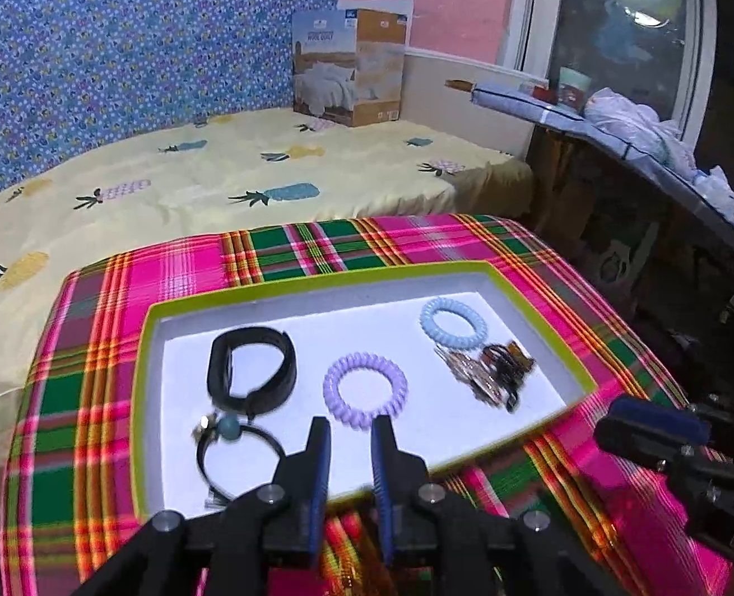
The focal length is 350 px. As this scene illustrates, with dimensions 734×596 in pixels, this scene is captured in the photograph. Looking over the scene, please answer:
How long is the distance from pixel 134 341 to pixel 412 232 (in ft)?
0.986

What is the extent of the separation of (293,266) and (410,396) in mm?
163

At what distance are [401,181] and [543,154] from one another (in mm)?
688

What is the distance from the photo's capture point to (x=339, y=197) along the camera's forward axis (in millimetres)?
628

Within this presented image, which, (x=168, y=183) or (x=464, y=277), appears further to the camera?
(x=168, y=183)

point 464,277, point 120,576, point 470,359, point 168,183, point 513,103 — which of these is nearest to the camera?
point 120,576

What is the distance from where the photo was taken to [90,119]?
77.9cm

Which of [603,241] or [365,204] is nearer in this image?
[365,204]

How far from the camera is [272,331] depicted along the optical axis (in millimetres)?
218

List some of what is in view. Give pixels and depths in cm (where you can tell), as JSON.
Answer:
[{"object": "brown bead bracelet", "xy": [508, 361]}, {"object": "purple spiral hair tie", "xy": [330, 387]}, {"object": "yellow pineapple sheet", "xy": [186, 188], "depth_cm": 63.5}, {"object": "cluttered shelf", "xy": [634, 121]}, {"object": "pale blue spiral tie", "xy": [428, 325]}, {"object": "black watch band", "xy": [218, 367]}]

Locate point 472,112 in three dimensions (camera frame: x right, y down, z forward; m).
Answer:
(0.423, -0.747, 1.190)

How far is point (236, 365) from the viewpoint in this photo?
21.0 centimetres

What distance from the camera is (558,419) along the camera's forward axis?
19.6cm

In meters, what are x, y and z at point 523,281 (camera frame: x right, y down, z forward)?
(0.167, -0.021, 0.342)

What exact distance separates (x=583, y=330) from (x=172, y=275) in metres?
0.395

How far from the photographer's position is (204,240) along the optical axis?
0.325 m

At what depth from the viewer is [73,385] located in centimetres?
17.0

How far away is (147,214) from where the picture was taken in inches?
20.85
